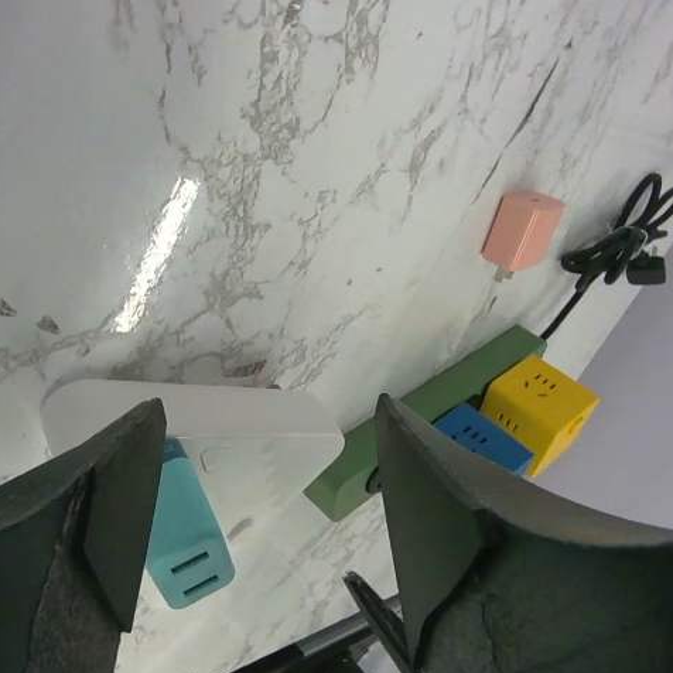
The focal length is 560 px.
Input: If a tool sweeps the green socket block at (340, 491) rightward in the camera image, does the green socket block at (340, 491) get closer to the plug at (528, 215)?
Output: yes
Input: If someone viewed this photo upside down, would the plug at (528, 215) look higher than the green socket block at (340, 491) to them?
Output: no
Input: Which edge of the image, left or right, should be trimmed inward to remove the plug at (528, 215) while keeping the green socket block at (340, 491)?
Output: right
